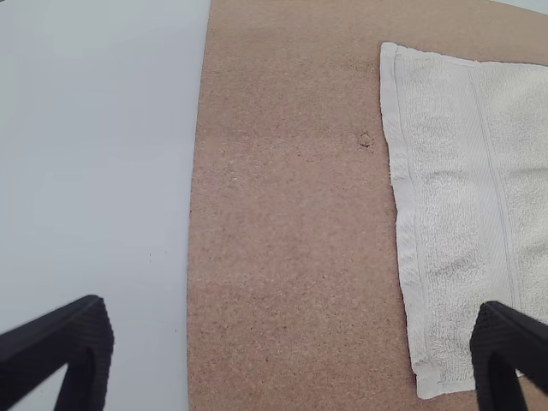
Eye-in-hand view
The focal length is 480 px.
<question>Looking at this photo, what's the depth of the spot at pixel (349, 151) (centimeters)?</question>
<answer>32.9 centimetres</answer>
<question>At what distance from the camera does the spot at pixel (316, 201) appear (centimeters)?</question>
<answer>31.2 centimetres</answer>
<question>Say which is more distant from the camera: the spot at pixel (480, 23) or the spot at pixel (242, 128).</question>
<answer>the spot at pixel (480, 23)</answer>
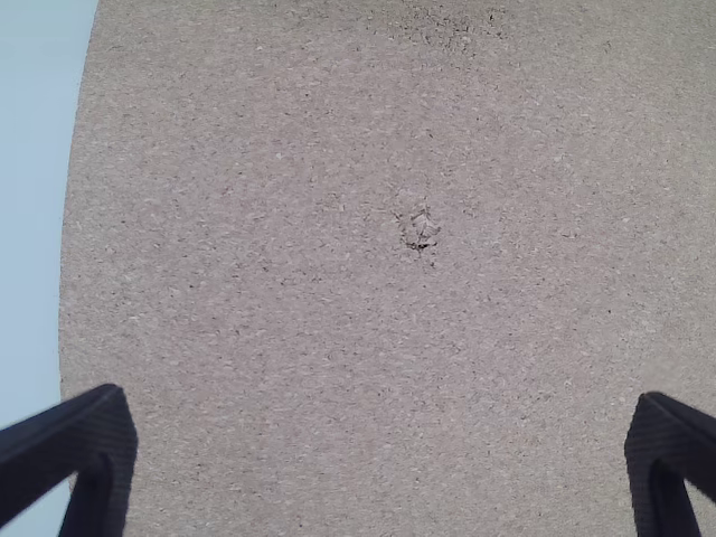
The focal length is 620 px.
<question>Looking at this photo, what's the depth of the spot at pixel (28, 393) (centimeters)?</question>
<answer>18.0 centimetres</answer>
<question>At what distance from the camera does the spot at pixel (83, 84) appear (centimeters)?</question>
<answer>18.3 centimetres</answer>
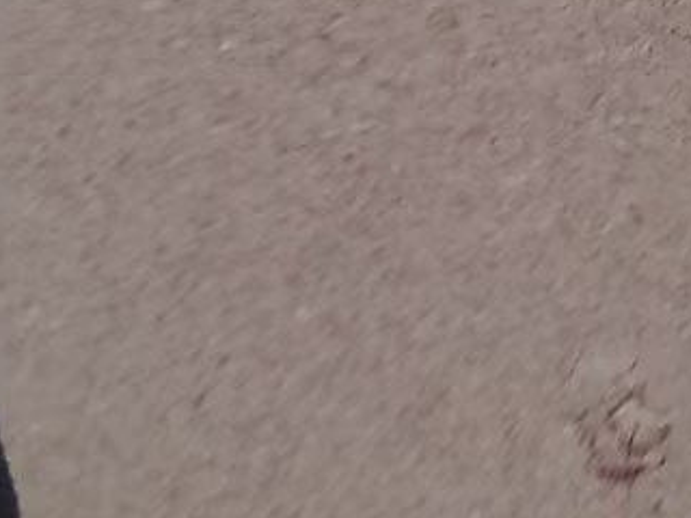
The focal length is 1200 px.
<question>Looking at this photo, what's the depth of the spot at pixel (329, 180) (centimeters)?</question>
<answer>17.1 centimetres</answer>
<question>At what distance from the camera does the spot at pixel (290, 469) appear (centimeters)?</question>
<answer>17.3 centimetres</answer>
